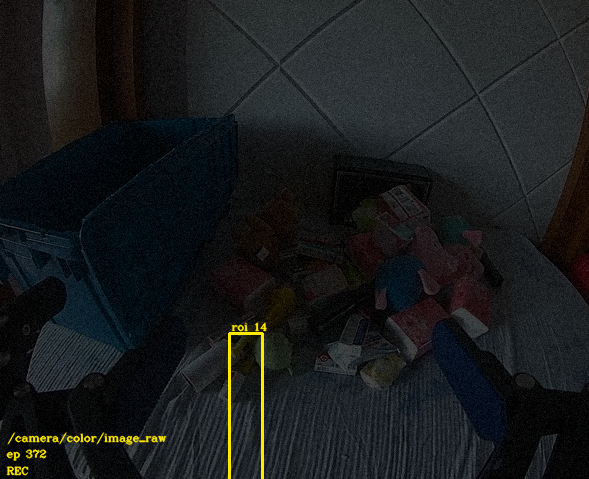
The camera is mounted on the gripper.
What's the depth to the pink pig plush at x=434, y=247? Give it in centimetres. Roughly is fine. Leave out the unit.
55
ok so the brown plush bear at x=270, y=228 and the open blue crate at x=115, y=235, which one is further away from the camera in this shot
brown plush bear
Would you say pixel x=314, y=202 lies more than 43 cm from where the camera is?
yes
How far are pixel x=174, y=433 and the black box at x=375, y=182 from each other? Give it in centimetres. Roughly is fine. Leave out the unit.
72
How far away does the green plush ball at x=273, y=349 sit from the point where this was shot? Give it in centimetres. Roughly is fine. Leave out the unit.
45
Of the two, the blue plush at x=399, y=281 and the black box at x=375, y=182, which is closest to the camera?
blue plush
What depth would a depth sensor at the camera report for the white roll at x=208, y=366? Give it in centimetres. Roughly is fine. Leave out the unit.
42
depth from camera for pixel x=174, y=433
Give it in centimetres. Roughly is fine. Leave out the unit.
35
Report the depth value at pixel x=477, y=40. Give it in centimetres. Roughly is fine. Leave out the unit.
58
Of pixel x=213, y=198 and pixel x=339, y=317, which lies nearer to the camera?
pixel x=339, y=317
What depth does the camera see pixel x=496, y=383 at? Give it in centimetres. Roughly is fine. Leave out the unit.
6
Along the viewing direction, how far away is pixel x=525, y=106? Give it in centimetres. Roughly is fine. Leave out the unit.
65
